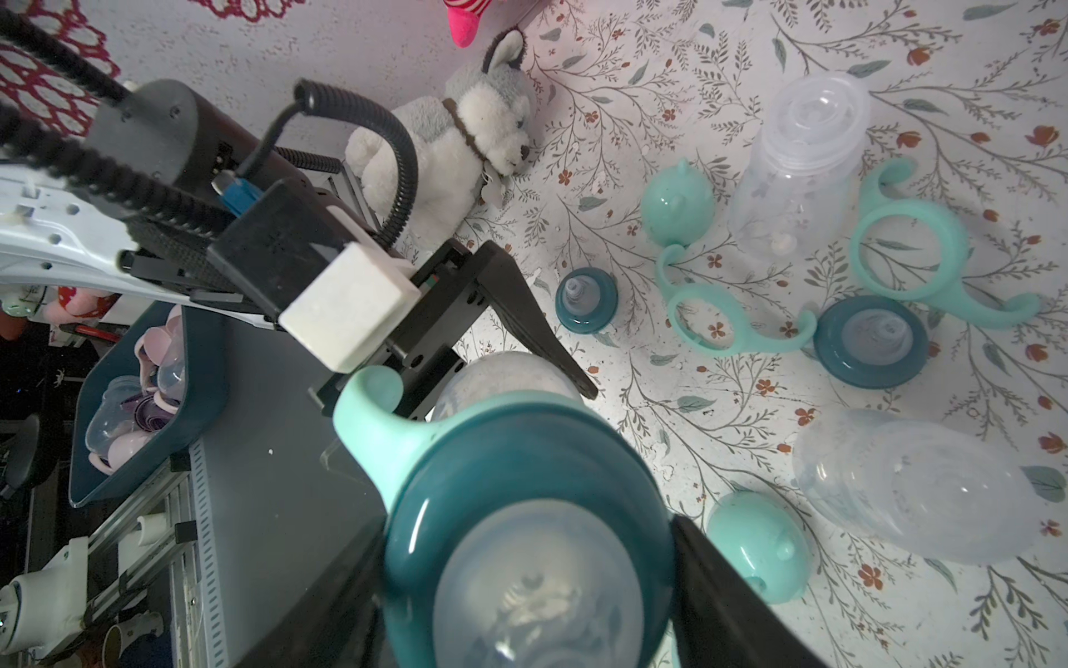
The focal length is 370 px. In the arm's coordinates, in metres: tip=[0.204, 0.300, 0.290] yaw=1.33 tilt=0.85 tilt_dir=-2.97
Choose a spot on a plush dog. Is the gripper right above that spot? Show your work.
Plush dog: at (463, 133)
Spot straight below the gripper: (532, 540)
Gap right in the picture ~ -0.175 m
Gap up in the picture ~ 0.343 m
Picture right, in the arm's axes = (cos(yaw), sin(yaw)) = (cos(1.33), sin(1.33)) = (0.238, 0.971)
Picture up, in the arm's axes = (-sin(yaw), cos(yaw)) = (-0.971, 0.238)
Move = gap right * picture right + gap up * picture up = -0.175 * (0.238, 0.971) + 0.343 * (-0.971, 0.238) = (-0.375, -0.088) m
Target = tip + move = (0.204, 0.300) + (-0.375, -0.088) = (-0.171, 0.212) m
Length of the move = sqrt((-0.375)**2 + (-0.088)**2) = 0.385 m
Lined up (within 0.02 m)? 0.385 >= 0.02, so no
